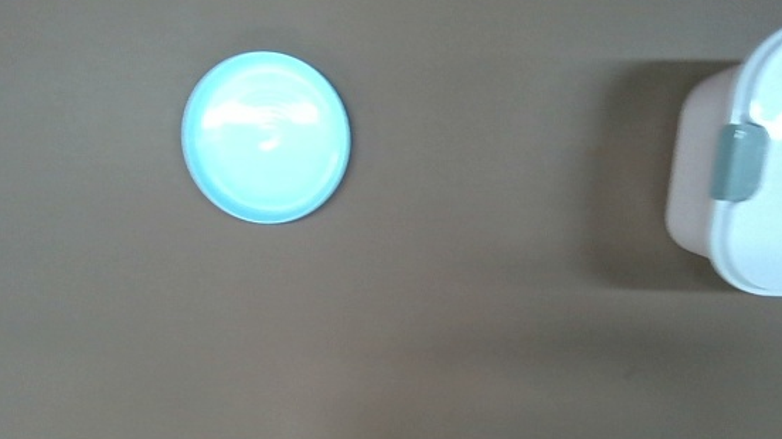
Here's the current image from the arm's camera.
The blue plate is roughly 19cm across.
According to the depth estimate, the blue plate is 62cm from the camera.
